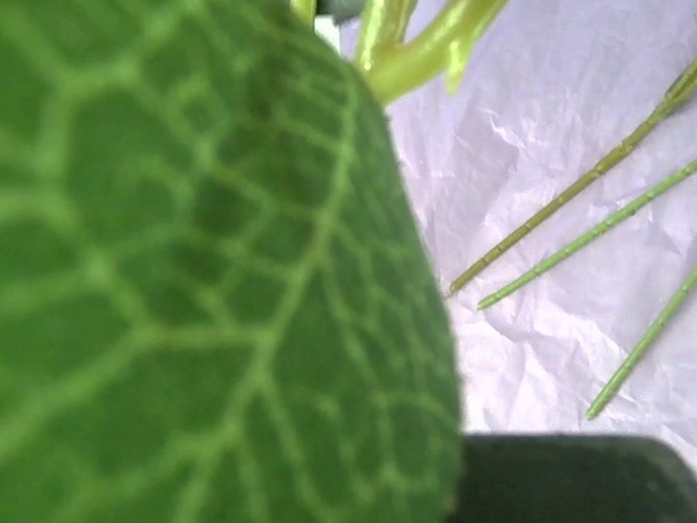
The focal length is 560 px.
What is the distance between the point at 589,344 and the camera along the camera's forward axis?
34.7 centimetres

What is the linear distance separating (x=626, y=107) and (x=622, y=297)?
0.113 m

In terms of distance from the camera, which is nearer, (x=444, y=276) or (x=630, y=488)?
(x=630, y=488)

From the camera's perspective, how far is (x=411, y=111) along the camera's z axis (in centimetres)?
41.0

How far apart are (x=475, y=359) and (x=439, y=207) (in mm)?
106

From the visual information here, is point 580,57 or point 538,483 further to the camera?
point 580,57

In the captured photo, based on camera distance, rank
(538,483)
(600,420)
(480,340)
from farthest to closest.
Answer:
(480,340) > (600,420) > (538,483)

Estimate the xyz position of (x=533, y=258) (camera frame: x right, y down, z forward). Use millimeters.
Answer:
(117, -2, 370)

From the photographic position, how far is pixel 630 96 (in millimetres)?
345

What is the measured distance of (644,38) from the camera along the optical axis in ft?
1.125

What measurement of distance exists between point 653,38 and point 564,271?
5.77 inches

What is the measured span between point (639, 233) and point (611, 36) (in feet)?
0.403

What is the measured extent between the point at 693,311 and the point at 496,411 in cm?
12.6

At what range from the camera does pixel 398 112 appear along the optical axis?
41.4 centimetres

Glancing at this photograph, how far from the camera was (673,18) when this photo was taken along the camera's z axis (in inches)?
13.23

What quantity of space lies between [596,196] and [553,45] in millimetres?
103

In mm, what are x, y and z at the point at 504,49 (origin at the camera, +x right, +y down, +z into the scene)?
(104, -144, 384)

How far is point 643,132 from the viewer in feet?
1.107

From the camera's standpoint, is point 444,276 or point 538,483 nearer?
point 538,483

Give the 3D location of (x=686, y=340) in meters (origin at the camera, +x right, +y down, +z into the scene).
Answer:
(0.181, 0.042, 0.319)

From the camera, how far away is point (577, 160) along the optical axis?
0.360 meters

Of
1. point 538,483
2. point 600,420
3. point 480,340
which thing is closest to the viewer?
point 538,483

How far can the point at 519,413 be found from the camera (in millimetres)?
364
